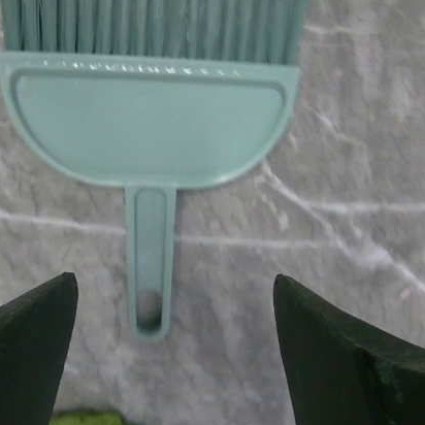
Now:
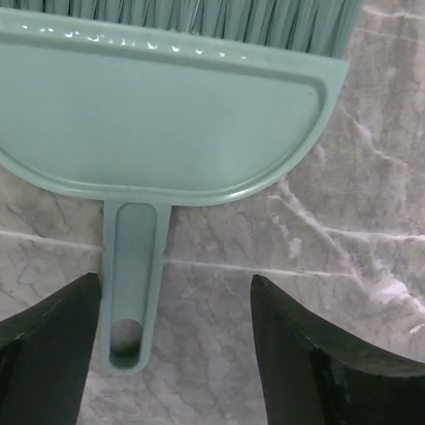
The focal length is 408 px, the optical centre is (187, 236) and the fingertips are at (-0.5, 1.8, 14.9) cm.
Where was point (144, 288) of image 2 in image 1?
[162, 261]
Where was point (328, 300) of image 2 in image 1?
[320, 268]
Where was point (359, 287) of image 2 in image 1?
[346, 255]
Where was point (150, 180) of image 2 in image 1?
[159, 169]
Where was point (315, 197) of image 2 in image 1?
[293, 177]
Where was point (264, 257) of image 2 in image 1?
[259, 231]
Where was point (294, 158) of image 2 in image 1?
[268, 145]
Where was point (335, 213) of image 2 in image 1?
[313, 189]
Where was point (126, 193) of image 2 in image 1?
[141, 181]
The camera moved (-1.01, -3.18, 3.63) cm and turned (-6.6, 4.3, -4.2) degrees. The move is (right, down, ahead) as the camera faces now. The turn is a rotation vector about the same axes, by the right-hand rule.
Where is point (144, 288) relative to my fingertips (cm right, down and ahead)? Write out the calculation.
In image 1: (162, 261)
Lens distortion: small
Corrected for the turn = (162, 261) rotated by (6.6, -4.3, 4.2) degrees = (131, 211)
Parallax in y = 211 − 288 = -77 px
Pixels from centre = 211 − 236 = -25 px
Depth = (focal length × move down − pixels from centre × move ahead) / parallax = (408 × (-3.18) − (-25) × 3.63) / (-77) = (-1297.44 − (-90.75)) / (-77) = -1206.69 / (-77) = 15.7 cm
Right of the camera = (x − centre x) × depth / focal length = (144 − 187) × 15.7 / 408 = -1.7 cm
Down from the camera = (y − centre y) × depth / focal length = (288 − 236) × 15.7 / 408 = 2.0 cm
Offset = (right, down, depth) − fingertips = (-1.7, 2.0, 15.7) − (-0.5, 1.8, 14.9) = (-1.2, 0.2, 0.8) cm
Would closing now pinch that exact spot? yes
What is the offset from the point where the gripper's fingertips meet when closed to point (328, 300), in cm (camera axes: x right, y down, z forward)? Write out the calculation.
In image 1: (320, 268)
Lens distortion: small
Corrected for the turn = (320, 268) rotated by (6.6, -4.3, 4.2) degrees = (286, 229)
Parallax in y = 229 − 300 = -71 px
Pixels from centre = 229 − 236 = -7 px
Depth = (focal length × move down − pixels from centre × move ahead) / parallax = (408 × (-3.18) − (-7) × 3.63) / (-71) = (-1297.44 − (-25.41)) / (-71) = -1272.03 / (-71) = 17.9 cm
Right of the camera = (x − centre x) × depth / focal length = (328 − 187) × 17.9 / 408 = 6.2 cm
Down from the camera = (y − centre y) × depth / focal length = (300 − 236) × 17.9 / 408 = 2.8 cm
Offset = (right, down, depth) − fingertips = (6.2, 2.8, 17.9) − (-0.5, 1.8, 14.9) = (6.7, 1.0, 3.0) cm
Would closing now pinch that exact spot? no
